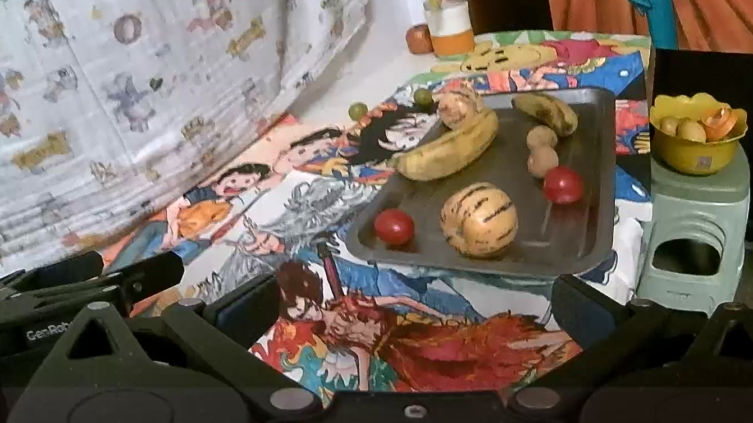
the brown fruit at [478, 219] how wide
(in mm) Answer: 53
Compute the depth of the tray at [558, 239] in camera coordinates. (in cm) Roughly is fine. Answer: 29
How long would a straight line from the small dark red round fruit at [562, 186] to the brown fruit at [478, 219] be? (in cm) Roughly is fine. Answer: 9
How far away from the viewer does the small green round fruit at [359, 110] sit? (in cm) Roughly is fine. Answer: 60
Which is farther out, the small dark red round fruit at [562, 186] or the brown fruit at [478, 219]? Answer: small dark red round fruit
